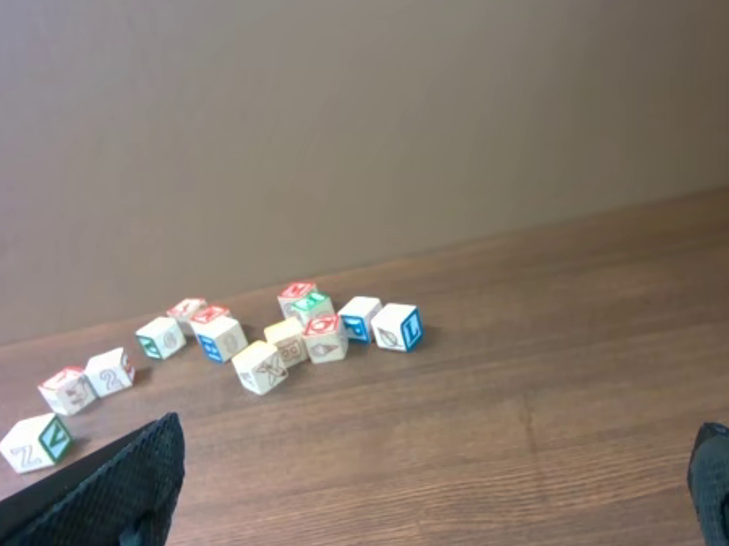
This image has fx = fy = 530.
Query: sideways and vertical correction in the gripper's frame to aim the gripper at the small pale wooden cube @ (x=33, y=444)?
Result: Move 31.0 centimeters left and 22.6 centimeters down.
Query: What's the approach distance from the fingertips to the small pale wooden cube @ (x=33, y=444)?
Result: About 22.7 centimeters along the axis.
